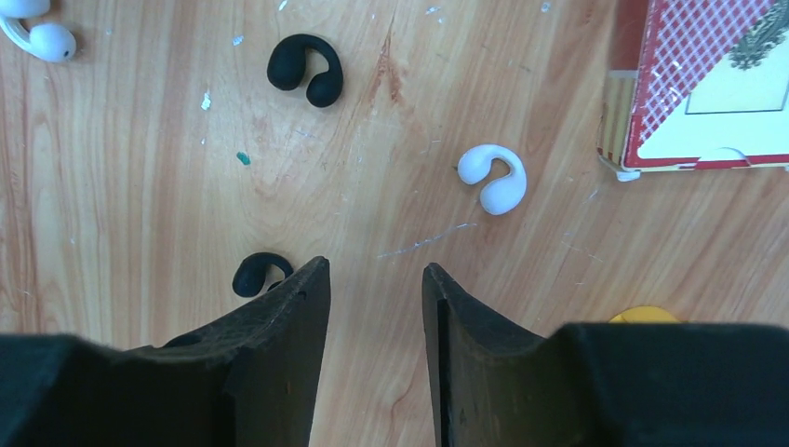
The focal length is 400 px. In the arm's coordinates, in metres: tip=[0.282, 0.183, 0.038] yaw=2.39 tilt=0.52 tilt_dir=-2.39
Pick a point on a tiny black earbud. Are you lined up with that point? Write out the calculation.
Tiny black earbud: at (250, 274)
Where the gripper would land: (375, 242)
Error right in the picture ≈ -0.053 m
Error up in the picture ≈ -0.010 m
Picture right, in the arm's axes = (cos(yaw), sin(yaw)) = (cos(2.39), sin(2.39)) = (-0.731, 0.683)
Picture up, in the arm's axes = (-sin(yaw), cos(yaw)) = (-0.683, -0.731)
Move = error right × picture right + error up × picture up = -0.053 × (-0.731, 0.683) + (-0.010) × (-0.683, -0.731) = (0.046, -0.029) m
New position = tip + move = (0.282, 0.183) + (0.046, -0.029) = (0.328, 0.154) m
Length of the move = √(0.046² + (-0.029)²) = 0.054 m
Lined up (within 0.02 m)? 0.054 ≥ 0.02, so no
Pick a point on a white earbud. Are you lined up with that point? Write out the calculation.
White earbud: at (502, 193)
Where the gripper would land: (375, 242)
Error right in the picture ≈ 0.049 m
Error up in the picture ≈ 0.025 m
Picture right, in the arm's axes = (cos(yaw), sin(yaw)) = (cos(2.39), sin(2.39)) = (-0.731, 0.683)
Picture up, in the arm's axes = (-sin(yaw), cos(yaw)) = (-0.683, -0.731)
Move = error right × picture right + error up × picture up = 0.049 × (-0.731, 0.683) + 0.025 × (-0.683, -0.731) = (-0.053, 0.015) m
New position = tip + move = (0.282, 0.183) + (-0.053, 0.015) = (0.229, 0.198) m
Length of the move = √((-0.053)² + 0.015²) = 0.055 m
Lined up (within 0.02 m)? 0.055 ≥ 0.02, so no
